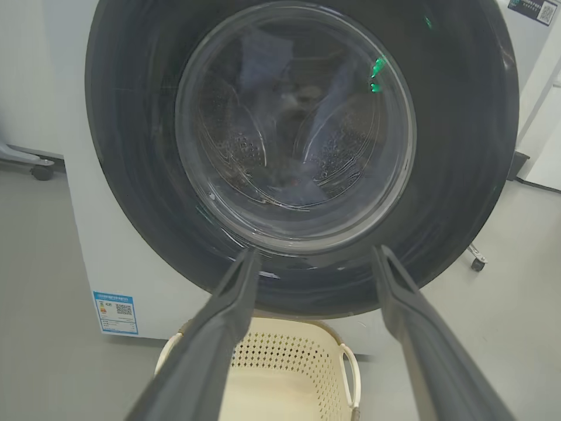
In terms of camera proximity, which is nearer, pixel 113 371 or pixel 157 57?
pixel 157 57

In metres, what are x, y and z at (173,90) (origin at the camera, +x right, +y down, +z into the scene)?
(-0.119, -0.134, 0.339)

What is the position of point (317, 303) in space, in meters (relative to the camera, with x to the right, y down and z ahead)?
(0.049, 0.124, 0.370)

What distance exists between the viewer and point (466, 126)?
0.28 meters

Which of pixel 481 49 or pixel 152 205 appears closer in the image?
pixel 481 49

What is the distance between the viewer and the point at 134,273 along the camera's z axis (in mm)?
448

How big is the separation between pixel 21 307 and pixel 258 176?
0.47 meters

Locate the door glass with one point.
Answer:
(292, 176)

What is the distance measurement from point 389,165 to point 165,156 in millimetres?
281

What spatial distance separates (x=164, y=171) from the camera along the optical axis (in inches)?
14.47

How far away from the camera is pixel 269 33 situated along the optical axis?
0.32 meters

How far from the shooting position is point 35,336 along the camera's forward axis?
0.47 meters

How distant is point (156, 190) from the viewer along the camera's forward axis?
14.48 inches

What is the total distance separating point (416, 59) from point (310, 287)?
299 millimetres

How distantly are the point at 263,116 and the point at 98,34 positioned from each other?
7.05 inches

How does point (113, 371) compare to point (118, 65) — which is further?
point (113, 371)

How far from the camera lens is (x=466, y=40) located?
25.1 cm

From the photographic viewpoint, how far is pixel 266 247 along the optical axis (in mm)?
407
